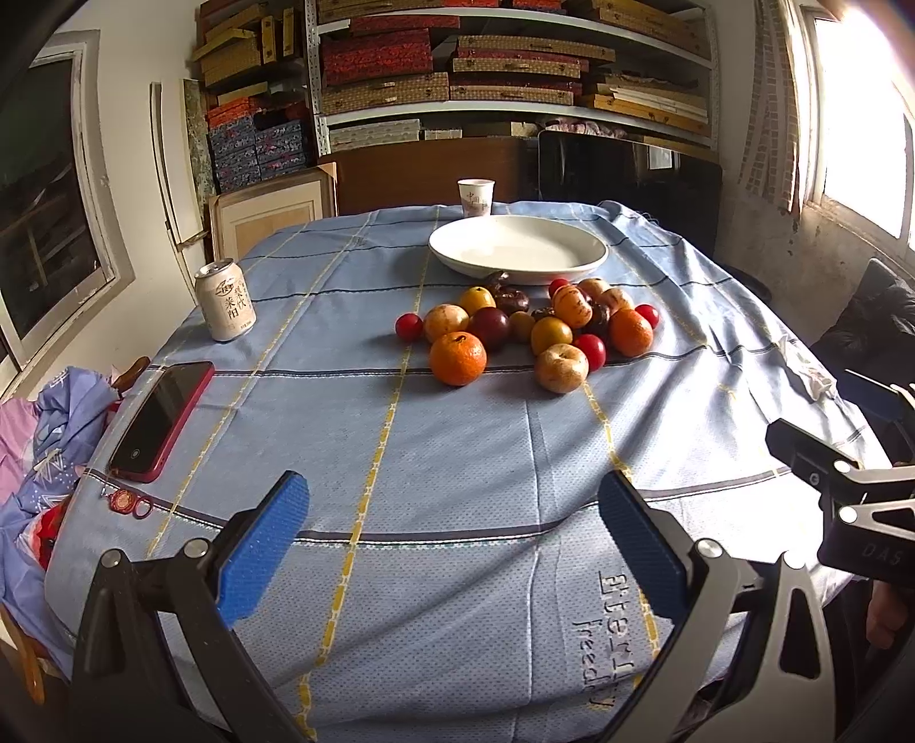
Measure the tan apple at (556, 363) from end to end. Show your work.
Real size ≈ 4.0 cm
Endpoints: (543, 351), (579, 386)
Size in the image = √((579 - 543)² + (386 - 351)²) = 50 px
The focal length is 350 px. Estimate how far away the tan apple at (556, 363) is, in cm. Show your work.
Distance from the camera = focal length × real size / size in the image = 350 × 4.0 / 50 = 28.0 cm
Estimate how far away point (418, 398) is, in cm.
27.7
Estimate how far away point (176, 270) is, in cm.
113.9
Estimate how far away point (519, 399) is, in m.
0.271
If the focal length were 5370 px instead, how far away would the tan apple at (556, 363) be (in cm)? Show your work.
Distance from the camera = focal length × real size / size in the image = 5370 × 4.0 / 50 = 429.6 cm
